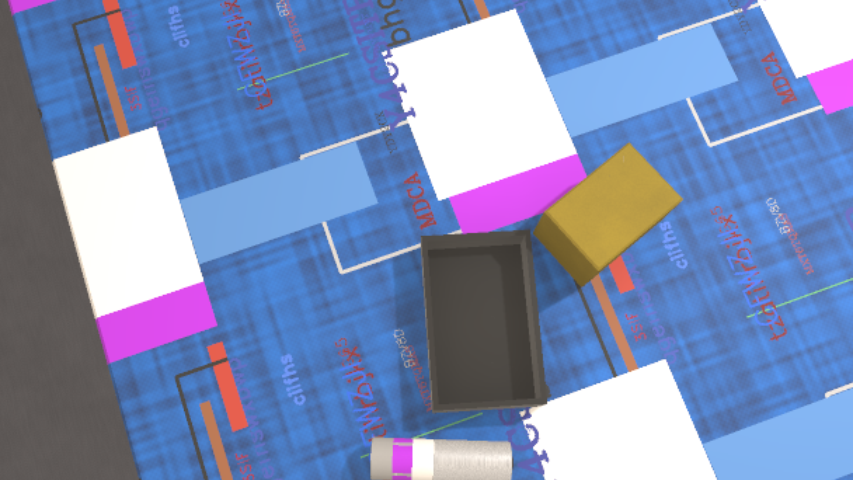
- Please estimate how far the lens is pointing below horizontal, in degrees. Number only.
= 74
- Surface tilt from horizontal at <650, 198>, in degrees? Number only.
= 0
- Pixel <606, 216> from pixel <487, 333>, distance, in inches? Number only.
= 3
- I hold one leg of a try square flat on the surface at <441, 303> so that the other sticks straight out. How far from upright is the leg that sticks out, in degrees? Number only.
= 0
